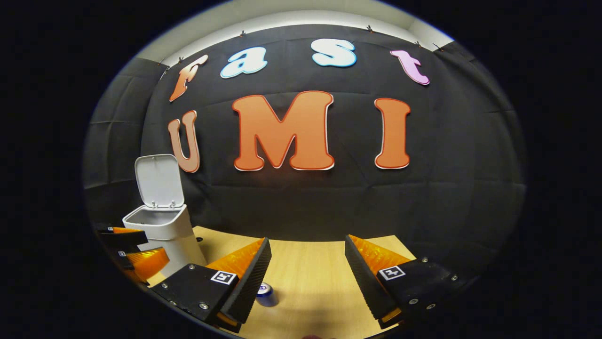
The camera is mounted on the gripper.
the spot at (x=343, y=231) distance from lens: 58 cm.
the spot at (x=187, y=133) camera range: 50 cm.
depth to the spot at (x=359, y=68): 42 cm.
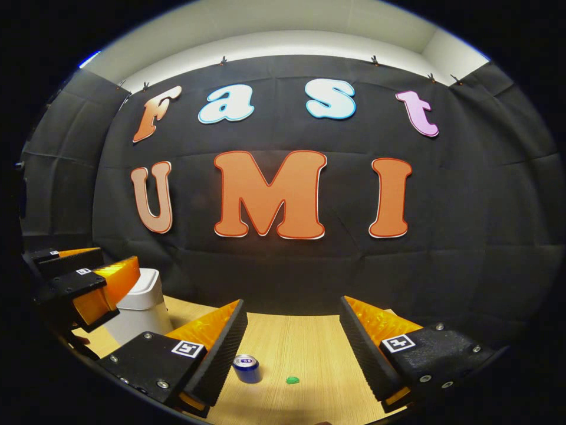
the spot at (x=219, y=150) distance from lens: 59 cm.
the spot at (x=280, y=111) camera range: 58 cm.
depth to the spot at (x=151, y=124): 60 cm.
